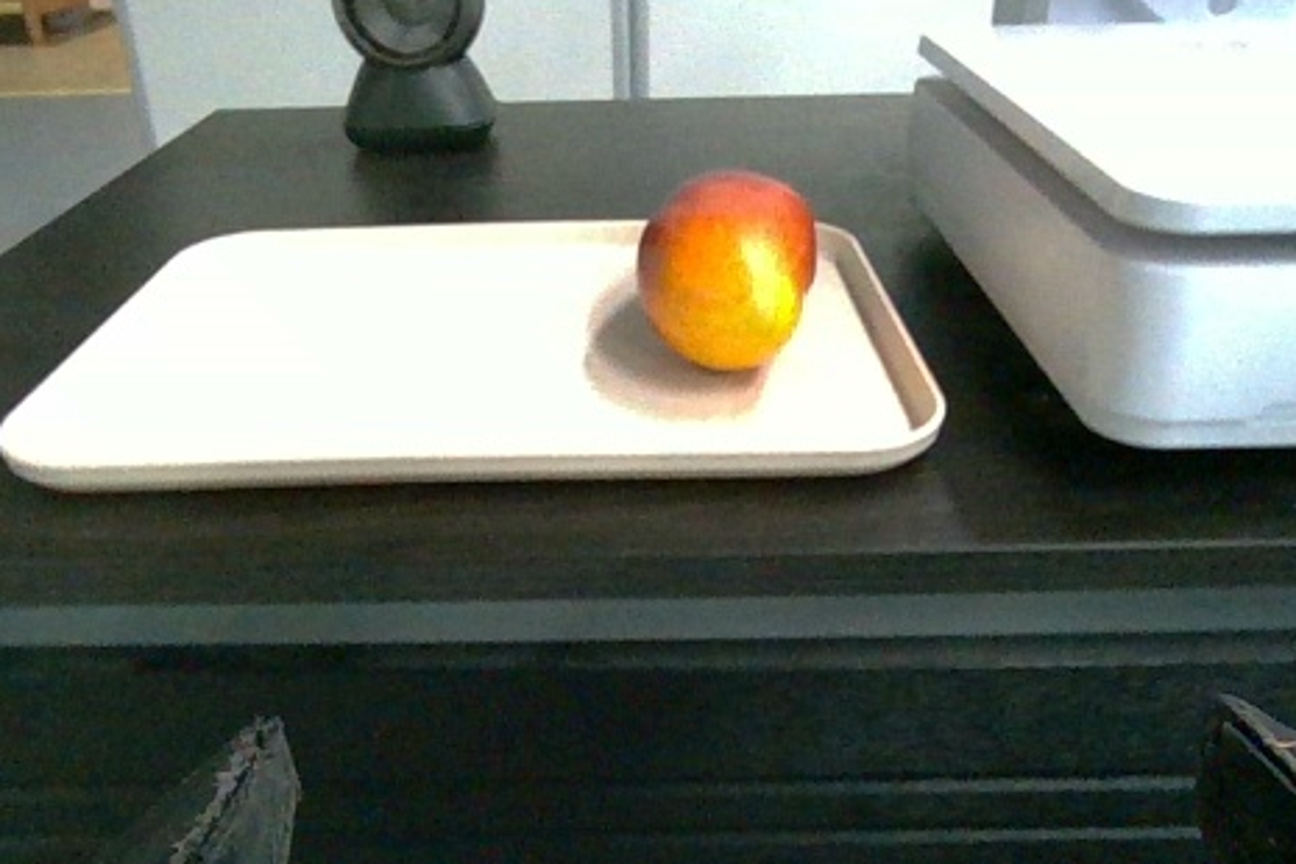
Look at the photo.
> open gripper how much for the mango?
61 millimetres
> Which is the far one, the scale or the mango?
The mango
